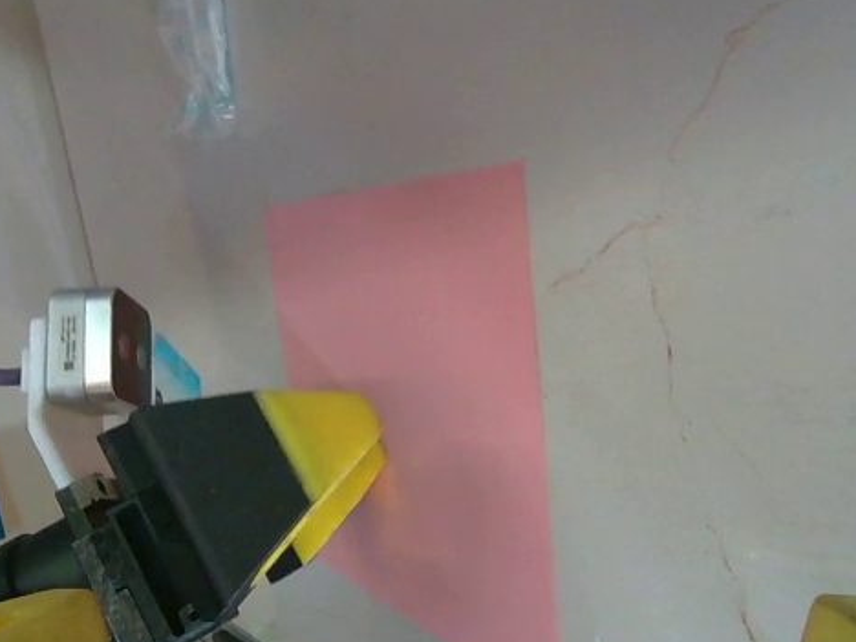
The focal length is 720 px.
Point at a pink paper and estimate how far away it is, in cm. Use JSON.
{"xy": [401, 282], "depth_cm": 28.4}
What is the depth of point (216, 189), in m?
0.42
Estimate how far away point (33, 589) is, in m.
0.23
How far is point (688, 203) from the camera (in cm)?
17.6
